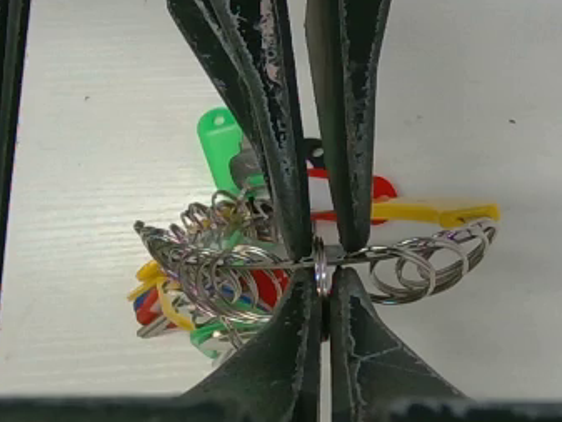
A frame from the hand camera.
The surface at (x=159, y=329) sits 28.2 centimetres from the camera.
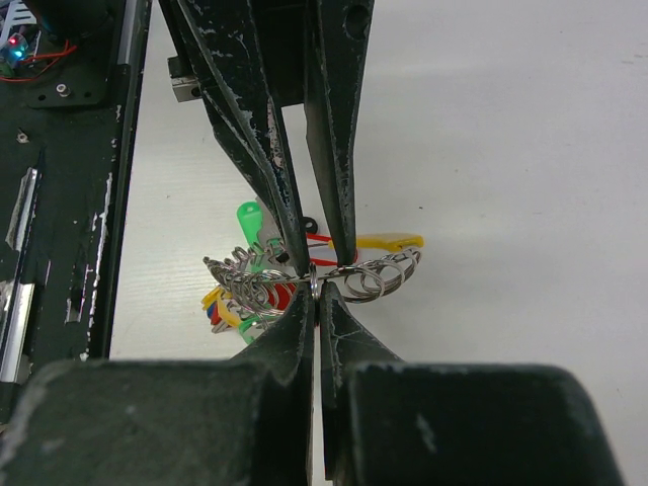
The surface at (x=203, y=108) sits 34.4 centimetres from the camera.
